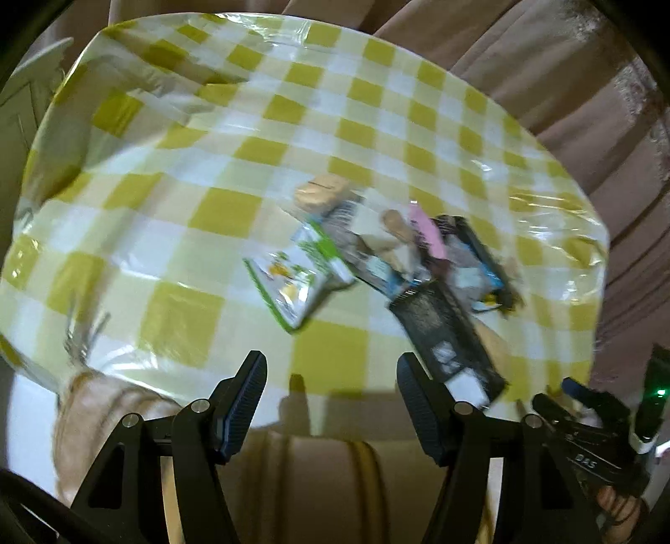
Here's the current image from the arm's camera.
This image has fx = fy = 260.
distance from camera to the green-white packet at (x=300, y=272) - 7.2 in
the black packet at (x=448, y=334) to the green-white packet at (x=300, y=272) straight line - 5.1 in
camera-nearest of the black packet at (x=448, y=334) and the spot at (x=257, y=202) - The black packet at (x=448, y=334)
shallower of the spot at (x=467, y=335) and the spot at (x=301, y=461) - The spot at (x=301, y=461)
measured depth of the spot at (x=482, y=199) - 14.8 in
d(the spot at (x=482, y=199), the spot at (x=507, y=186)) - 3.4 in
